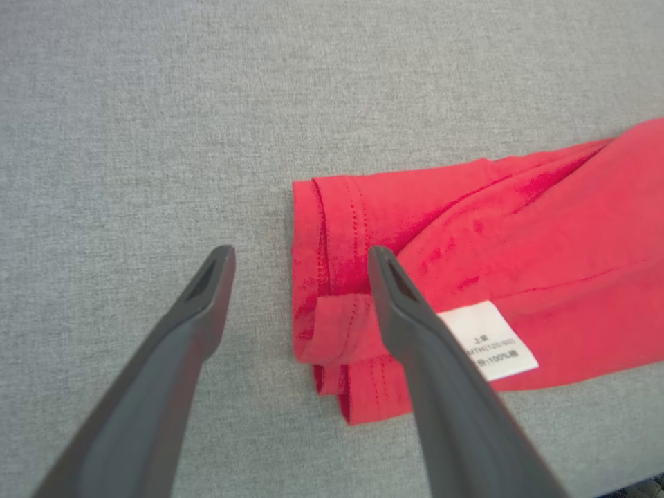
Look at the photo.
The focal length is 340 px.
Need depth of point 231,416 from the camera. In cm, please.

The depth is 14.6 centimetres.

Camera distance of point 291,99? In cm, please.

Looks like 17.2 centimetres.

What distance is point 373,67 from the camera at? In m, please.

I'd say 0.187 metres.

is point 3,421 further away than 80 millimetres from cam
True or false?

true

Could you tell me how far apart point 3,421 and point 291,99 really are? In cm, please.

I get 19.7 centimetres.

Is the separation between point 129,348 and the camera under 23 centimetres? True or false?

true

